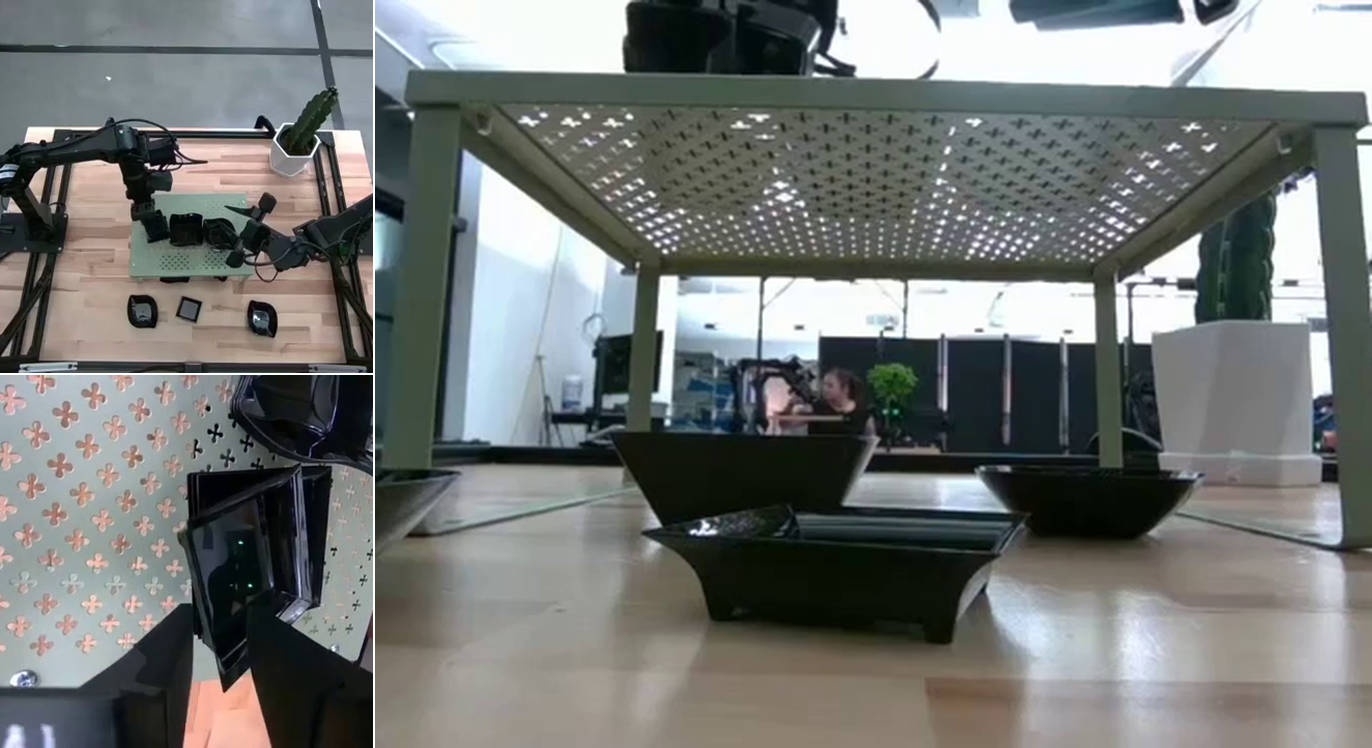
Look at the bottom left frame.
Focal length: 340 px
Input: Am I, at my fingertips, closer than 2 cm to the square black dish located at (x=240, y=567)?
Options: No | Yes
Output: No
